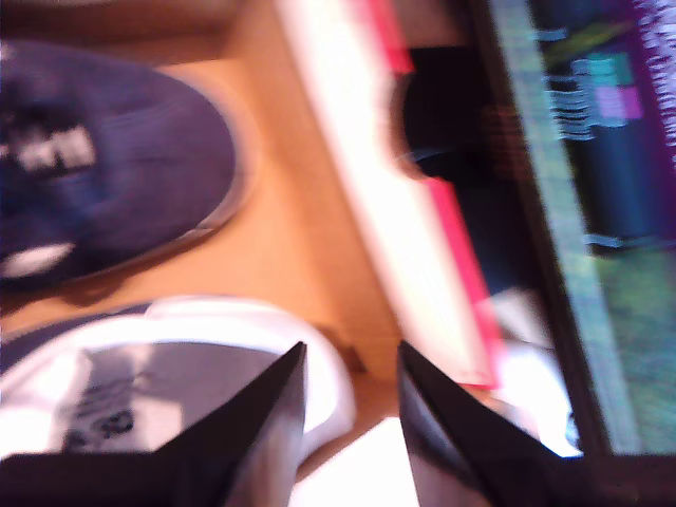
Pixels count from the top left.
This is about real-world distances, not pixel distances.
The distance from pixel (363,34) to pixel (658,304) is 0.15 m.
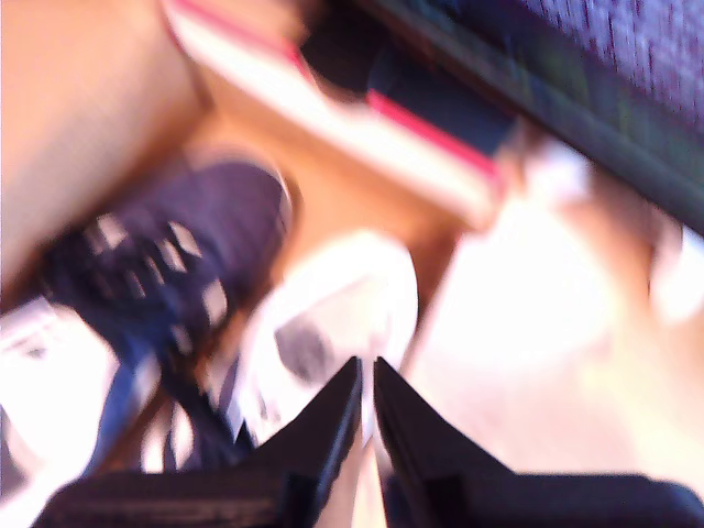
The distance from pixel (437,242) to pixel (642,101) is 0.16 m.
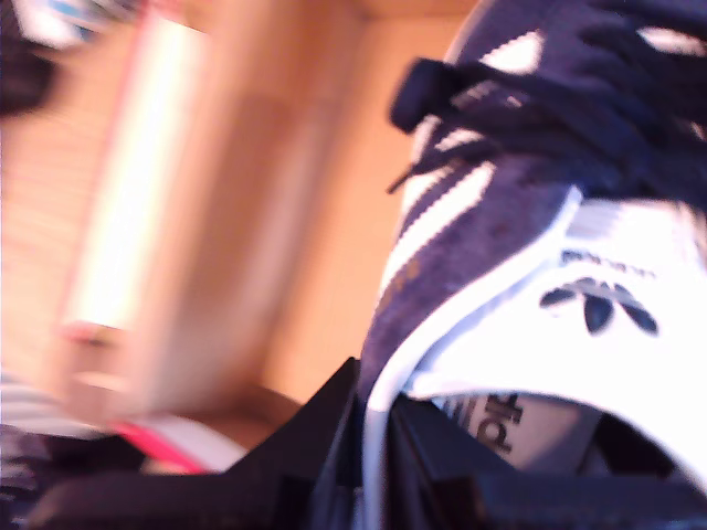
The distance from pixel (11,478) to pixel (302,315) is 0.20 m.
